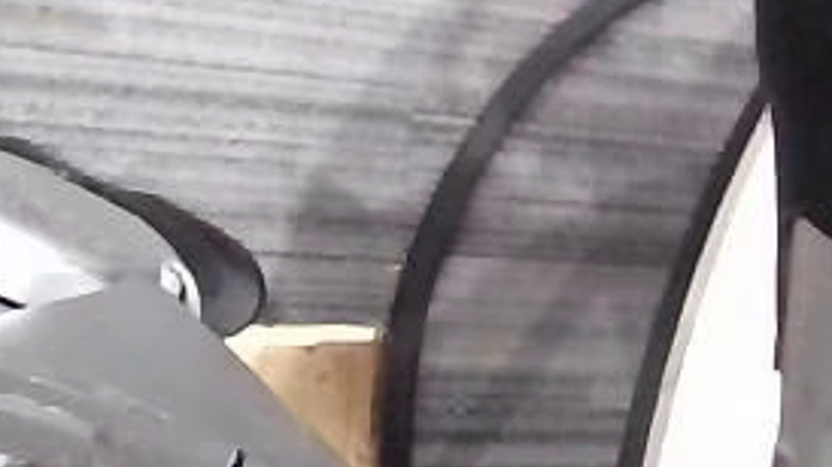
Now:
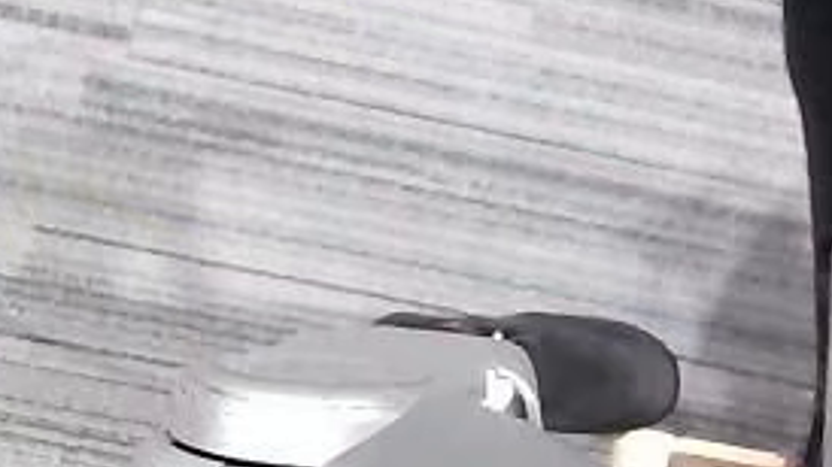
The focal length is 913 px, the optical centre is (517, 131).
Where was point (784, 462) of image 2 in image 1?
[374, 333]
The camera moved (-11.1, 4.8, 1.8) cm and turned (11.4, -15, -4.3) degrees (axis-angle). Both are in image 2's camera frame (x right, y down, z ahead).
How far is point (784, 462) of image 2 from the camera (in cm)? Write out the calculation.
Same point in image 1: (374, 333)
Lens distortion: small
Corrected for the turn = (374, 333) rotated by (-11.4, 15, 4.3) degrees = (591, 530)
Shift in x = 591 - 784 = -193 px
Pixels from centre = 591 - 517 = 74 px
Depth = (focal length * move right - pixels from centre * move ahead) / shift = (913 * (-11.1) - 74 * 1.8) / (-193) = (-10134.3 - 133.2) / (-193) = -10267.5 / (-193) = 53.2 cm
